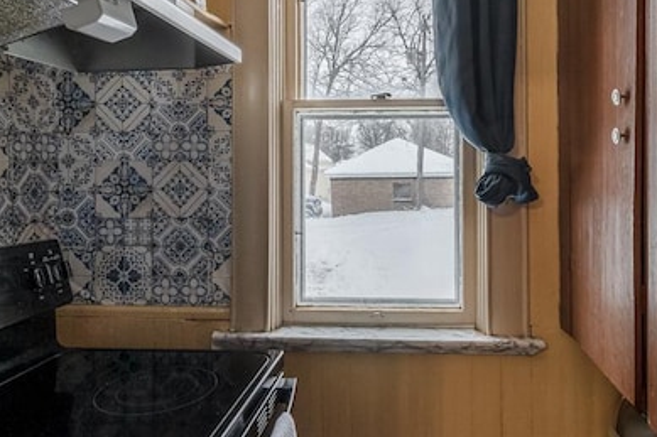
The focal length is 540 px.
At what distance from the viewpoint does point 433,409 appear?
1.49 m

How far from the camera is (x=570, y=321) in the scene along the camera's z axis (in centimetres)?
136

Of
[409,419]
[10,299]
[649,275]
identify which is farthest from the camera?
[409,419]

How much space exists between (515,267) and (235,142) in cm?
84

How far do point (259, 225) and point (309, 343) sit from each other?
1.14 feet

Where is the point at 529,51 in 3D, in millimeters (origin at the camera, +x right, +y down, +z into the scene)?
(542, -451, 1387)

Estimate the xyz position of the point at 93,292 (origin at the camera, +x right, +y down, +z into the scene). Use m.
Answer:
(-0.66, 0.21, 1.60)

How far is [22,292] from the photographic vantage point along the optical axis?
1248 millimetres

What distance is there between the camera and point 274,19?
4.89 feet

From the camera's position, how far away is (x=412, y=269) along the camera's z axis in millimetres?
1587

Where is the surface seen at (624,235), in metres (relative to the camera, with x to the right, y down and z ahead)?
(0.57, 0.03, 1.01)

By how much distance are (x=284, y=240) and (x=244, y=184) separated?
208 millimetres

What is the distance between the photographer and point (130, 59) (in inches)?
54.7

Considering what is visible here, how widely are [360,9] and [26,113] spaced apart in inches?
38.1

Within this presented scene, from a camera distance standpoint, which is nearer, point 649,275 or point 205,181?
point 649,275

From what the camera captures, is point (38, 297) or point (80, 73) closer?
point (38, 297)

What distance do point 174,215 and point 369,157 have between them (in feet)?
1.88

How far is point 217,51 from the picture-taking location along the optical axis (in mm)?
1207

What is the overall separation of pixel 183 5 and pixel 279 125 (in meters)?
0.49

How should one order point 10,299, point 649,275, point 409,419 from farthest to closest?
point 409,419
point 10,299
point 649,275

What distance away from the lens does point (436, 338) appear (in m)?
1.46

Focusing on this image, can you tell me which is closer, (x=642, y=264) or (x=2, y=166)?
(x=642, y=264)

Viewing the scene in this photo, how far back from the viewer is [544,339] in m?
1.44
